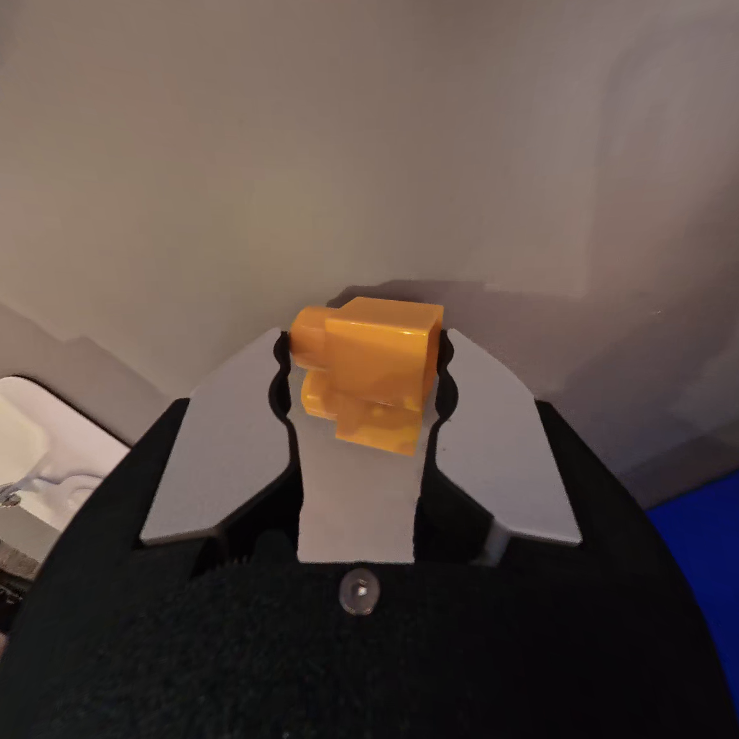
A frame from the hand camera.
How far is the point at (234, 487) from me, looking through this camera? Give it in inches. ~2.7 in
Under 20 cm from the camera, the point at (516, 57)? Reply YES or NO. YES
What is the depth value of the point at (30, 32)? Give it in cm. ~12.9 cm
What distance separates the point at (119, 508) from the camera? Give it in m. ~0.065 m
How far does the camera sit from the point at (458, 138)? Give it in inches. ~4.8 in
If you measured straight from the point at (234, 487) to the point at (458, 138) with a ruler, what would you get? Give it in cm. ~13.7 cm
